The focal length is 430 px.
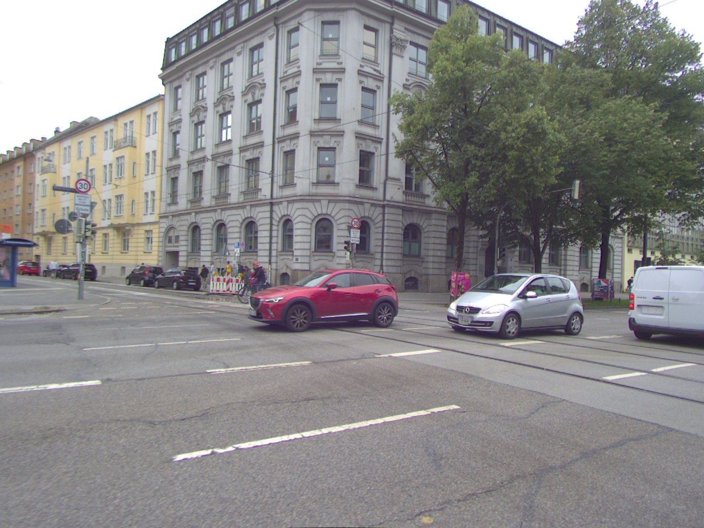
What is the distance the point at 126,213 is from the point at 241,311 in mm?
37093

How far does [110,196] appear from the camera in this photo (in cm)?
4567

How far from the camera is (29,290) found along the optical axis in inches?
733

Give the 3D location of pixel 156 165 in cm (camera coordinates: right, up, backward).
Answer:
(-1901, 921, -4170)

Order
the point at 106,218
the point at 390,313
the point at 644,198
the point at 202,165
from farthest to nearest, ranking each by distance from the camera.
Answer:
the point at 106,218
the point at 202,165
the point at 644,198
the point at 390,313

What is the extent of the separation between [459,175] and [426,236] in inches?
399

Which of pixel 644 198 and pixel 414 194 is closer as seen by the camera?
pixel 644 198

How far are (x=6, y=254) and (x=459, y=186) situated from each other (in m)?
24.4

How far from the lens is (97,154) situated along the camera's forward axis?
163ft

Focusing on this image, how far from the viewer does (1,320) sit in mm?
10175

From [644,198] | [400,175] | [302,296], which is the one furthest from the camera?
[400,175]

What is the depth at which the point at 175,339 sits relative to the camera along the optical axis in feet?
27.1

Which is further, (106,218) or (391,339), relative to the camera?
(106,218)

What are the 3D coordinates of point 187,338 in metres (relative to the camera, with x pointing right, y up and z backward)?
(-3.20, -1.39, -8.32)

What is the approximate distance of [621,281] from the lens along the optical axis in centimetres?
1063

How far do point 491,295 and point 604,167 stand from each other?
14034mm

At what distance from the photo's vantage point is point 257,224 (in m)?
31.7

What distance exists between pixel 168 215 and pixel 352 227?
24.0 metres

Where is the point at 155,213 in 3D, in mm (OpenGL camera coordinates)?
(-19191, 4717, -41760)

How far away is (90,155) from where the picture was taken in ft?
167

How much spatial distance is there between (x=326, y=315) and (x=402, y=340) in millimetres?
2761

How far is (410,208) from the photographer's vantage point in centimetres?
3197
